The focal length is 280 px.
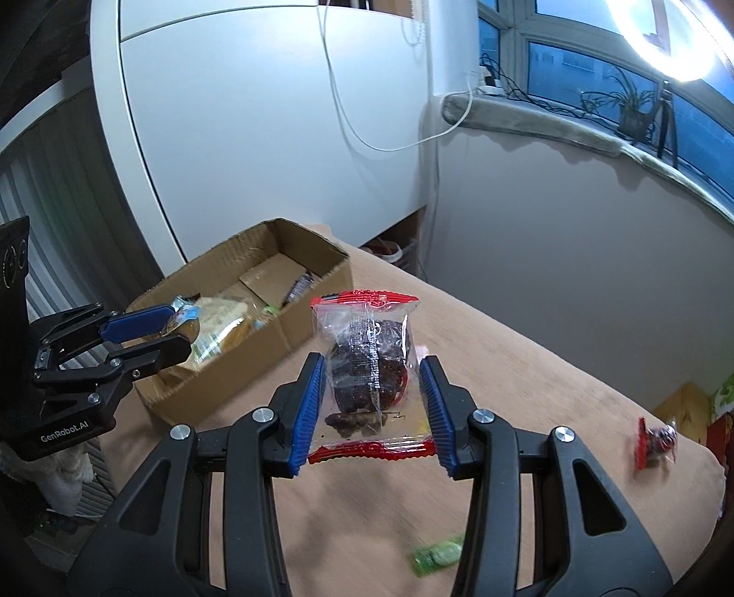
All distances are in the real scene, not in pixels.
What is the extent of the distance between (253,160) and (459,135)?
1.588 feet

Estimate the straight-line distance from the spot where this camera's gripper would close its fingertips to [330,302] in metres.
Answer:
0.036

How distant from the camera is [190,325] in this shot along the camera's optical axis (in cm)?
13.9

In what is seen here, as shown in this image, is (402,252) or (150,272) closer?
(150,272)

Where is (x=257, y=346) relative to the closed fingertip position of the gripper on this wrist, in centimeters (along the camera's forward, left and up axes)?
(10.6, 10.1, -1.3)

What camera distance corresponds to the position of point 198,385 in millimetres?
198

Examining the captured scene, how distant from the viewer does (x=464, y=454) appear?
0.211 ft

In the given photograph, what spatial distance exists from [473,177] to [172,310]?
67.6cm

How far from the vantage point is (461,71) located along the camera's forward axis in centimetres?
58.9

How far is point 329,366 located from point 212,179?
0.354 m

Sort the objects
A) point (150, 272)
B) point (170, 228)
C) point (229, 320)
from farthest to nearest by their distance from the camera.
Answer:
point (150, 272), point (170, 228), point (229, 320)

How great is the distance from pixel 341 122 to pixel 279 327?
0.388m

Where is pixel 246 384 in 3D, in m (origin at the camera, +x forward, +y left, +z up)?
(0.248, 0.120, -0.091)

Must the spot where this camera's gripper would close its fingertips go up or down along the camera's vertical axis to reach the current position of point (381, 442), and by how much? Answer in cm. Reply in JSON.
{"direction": "down", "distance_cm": 1.9}

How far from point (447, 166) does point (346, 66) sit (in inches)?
14.77

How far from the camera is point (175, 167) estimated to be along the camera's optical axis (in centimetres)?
28.0

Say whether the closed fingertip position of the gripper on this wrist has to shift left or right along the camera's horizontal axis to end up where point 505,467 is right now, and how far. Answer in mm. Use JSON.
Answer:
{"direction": "right", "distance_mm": 32}

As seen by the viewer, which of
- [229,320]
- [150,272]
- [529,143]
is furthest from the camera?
[529,143]

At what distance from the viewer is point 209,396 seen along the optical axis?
0.215 m

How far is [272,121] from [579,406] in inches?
20.79

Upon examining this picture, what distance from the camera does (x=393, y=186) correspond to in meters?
0.637

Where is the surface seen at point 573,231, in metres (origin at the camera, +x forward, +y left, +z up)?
(0.503, -0.459, 0.133)

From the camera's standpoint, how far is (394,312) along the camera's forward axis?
0.396 feet

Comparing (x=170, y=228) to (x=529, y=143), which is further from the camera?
(x=529, y=143)

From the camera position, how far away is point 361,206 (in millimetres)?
591

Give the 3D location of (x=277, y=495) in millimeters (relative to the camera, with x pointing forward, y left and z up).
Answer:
(175, 73, -165)

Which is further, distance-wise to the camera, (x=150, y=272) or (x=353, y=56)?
(x=150, y=272)
